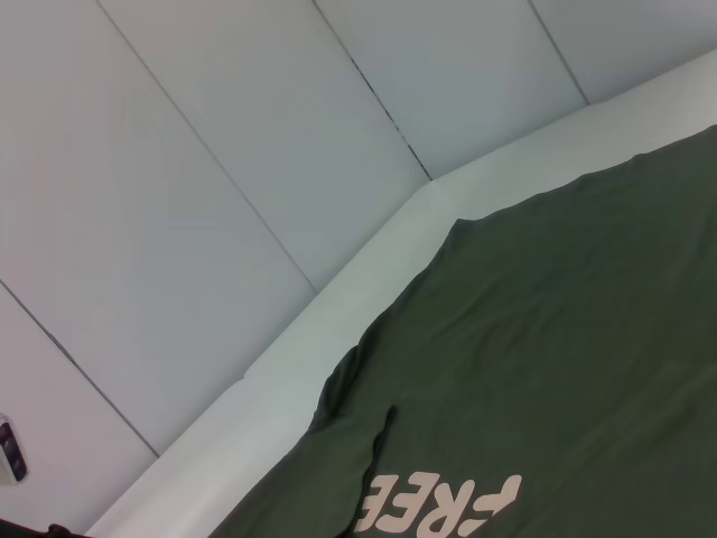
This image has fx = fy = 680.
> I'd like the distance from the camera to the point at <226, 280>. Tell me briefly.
It's roughly 113.4 cm from the lens.
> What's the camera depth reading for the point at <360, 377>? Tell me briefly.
74.1 cm.
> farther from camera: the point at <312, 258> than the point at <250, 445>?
yes
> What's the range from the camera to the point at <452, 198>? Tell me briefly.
Somewhere near 119.7 cm.
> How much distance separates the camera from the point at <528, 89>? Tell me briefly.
About 119.0 cm.
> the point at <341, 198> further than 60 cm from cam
yes
